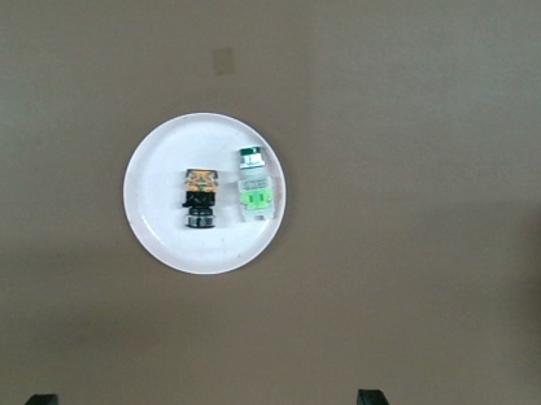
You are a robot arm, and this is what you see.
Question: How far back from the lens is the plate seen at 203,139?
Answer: Somewhere near 58.1 cm.

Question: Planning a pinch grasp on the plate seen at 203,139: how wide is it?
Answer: It's about 18.5 cm across.

